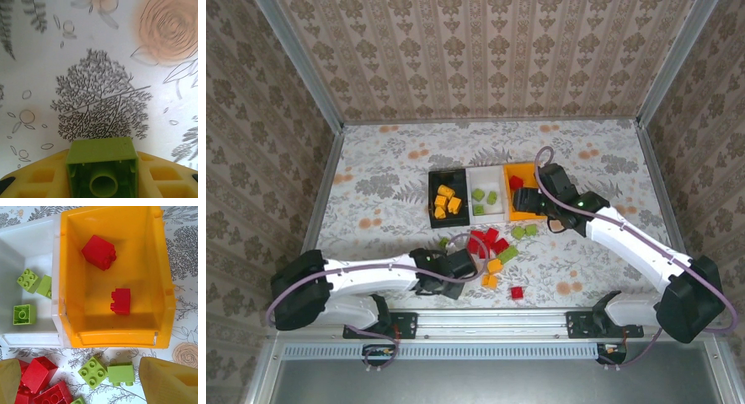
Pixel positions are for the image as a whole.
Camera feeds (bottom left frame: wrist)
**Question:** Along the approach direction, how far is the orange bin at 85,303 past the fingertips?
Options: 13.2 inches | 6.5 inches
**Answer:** 6.5 inches

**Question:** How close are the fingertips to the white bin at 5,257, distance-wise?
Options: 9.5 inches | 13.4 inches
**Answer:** 9.5 inches

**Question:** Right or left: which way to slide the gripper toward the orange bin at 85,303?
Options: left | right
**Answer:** right

